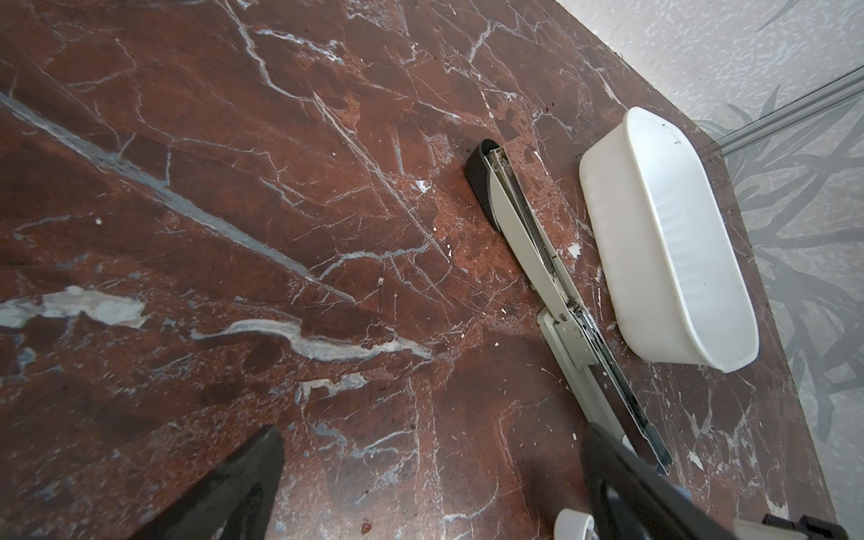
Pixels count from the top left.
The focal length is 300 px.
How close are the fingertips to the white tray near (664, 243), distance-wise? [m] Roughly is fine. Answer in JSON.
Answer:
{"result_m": 0.26}
